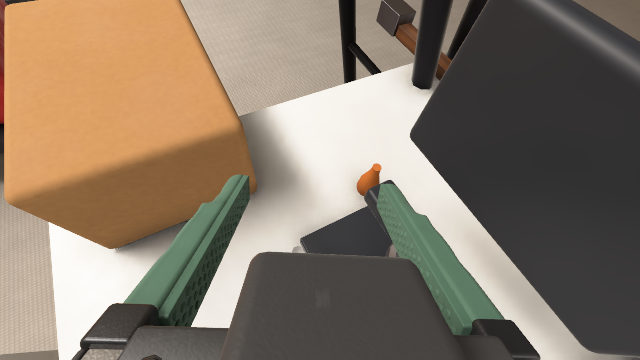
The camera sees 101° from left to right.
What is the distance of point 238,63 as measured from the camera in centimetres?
151.2

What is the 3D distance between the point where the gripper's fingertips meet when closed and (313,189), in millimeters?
158

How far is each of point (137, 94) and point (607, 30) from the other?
0.904ft

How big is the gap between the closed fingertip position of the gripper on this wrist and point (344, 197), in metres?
0.161

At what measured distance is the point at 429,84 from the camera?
1.399 ft

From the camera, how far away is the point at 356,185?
335mm

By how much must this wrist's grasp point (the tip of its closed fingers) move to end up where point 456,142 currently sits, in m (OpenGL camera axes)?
(0.075, 0.027, 0.028)

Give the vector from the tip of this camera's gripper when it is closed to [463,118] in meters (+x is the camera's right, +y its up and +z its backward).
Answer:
(0.074, 0.037, 0.037)

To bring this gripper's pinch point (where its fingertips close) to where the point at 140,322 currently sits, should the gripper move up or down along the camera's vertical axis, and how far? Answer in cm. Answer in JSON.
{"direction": "down", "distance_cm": 2.8}

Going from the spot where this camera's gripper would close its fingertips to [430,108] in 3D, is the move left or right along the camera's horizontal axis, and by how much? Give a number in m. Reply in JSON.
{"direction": "right", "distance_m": 0.064}

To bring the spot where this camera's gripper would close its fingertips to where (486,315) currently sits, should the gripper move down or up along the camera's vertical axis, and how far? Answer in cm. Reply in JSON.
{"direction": "down", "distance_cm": 3.3}

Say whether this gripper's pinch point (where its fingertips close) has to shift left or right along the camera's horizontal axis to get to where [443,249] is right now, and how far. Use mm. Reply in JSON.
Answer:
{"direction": "right", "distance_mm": 53}

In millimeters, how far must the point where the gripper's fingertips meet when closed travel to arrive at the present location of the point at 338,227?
128

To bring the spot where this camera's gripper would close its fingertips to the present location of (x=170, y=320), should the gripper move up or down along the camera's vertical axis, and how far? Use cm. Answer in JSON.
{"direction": "down", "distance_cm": 3.1}

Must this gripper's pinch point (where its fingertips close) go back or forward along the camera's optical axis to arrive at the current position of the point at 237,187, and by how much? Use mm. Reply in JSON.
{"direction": "back", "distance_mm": 23}

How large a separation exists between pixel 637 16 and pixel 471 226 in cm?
347.2

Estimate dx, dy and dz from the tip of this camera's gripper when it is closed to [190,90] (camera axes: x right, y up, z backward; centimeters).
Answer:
(-10.7, 8.3, -5.8)

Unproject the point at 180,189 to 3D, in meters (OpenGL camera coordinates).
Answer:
(-0.125, -0.009, -0.240)

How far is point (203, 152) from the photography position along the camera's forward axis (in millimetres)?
216

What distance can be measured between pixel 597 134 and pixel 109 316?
15.4cm
